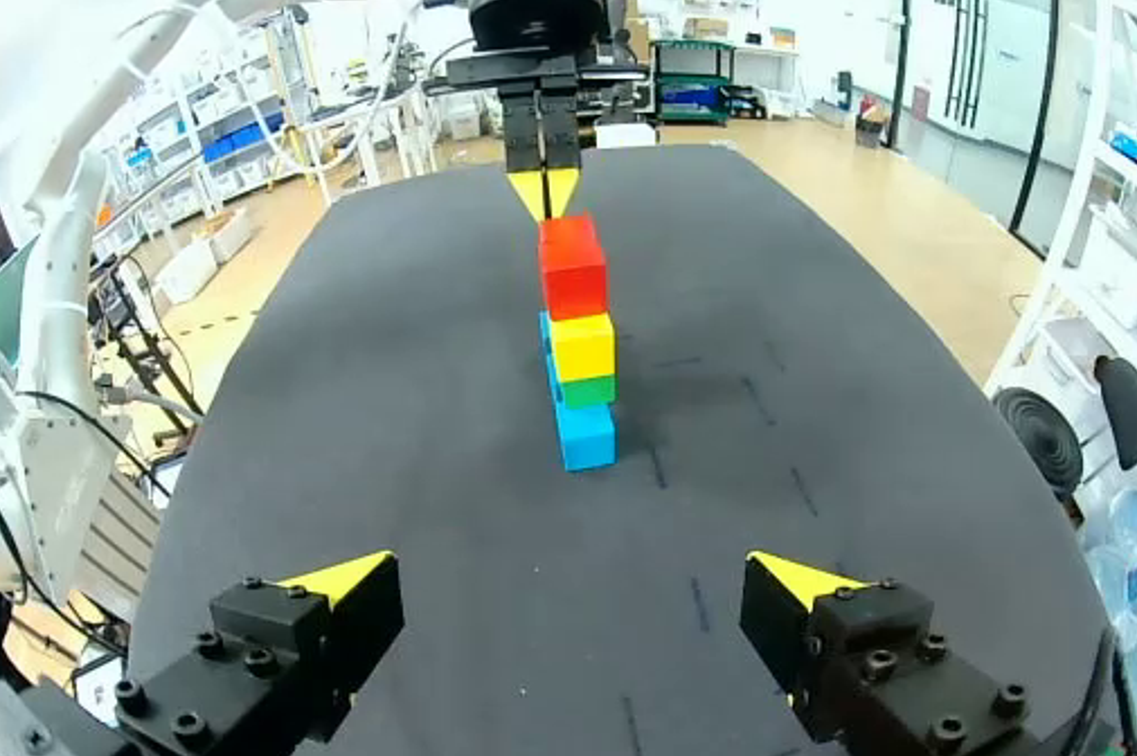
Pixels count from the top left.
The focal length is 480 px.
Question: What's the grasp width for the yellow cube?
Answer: 2.9 cm

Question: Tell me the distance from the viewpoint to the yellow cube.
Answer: 23.4 cm

